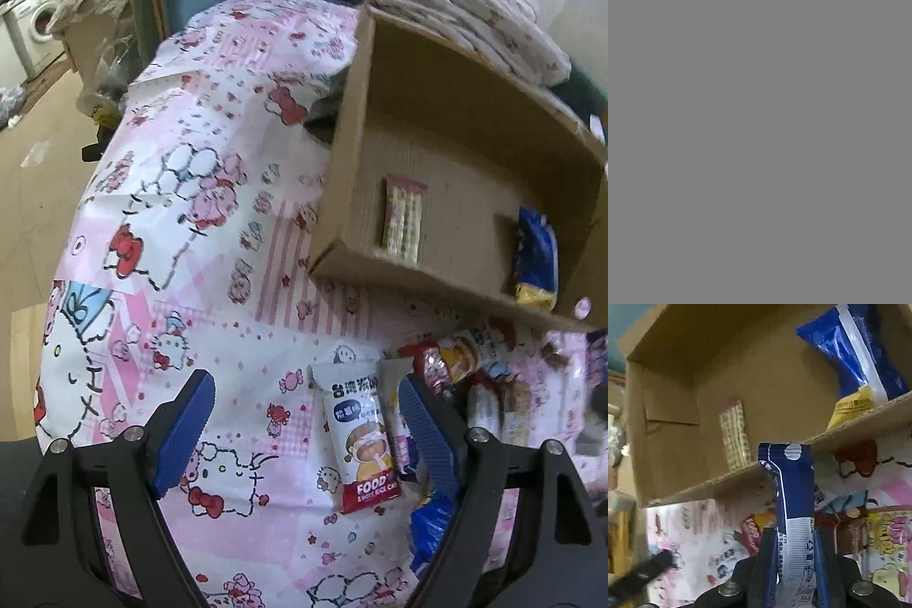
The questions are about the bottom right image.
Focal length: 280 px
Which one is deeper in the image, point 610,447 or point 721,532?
point 610,447
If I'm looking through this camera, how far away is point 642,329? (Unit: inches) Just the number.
13.3
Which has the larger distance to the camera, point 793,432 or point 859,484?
point 793,432
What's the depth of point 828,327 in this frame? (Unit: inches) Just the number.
8.0
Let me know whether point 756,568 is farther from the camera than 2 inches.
yes
